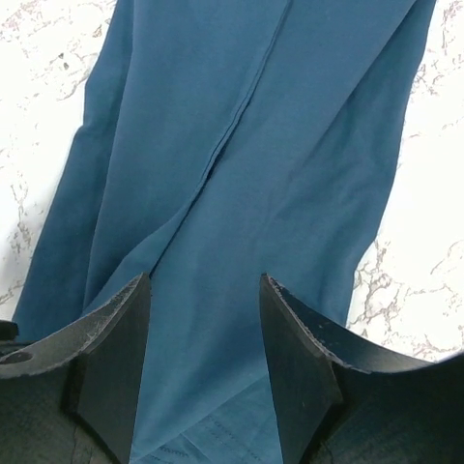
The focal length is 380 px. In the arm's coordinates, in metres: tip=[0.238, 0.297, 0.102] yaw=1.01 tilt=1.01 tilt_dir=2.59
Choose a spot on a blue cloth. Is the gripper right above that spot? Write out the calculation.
Blue cloth: at (233, 157)
Where the gripper would land: (207, 286)
Gap right in the image: about 0.017 m
Gap up in the image: about 0.079 m
Image right, in the arm's axes = (cos(yaw), sin(yaw)) = (cos(1.01), sin(1.01)) = (0.532, 0.847)
Image up, in the arm's axes = (-sin(yaw), cos(yaw)) = (-0.847, 0.532)
Move = gap right * image right + gap up * image up = 0.017 * (0.532, 0.847) + 0.079 * (-0.847, 0.532) = (-0.058, 0.056) m
Target = tip + move = (0.238, 0.297) + (-0.058, 0.056) = (0.180, 0.353) m
Distance to move = sqrt((-0.058)^2 + 0.056^2) = 0.081 m
Lined up (within 0.02 m)? 0.081 >= 0.02, so no
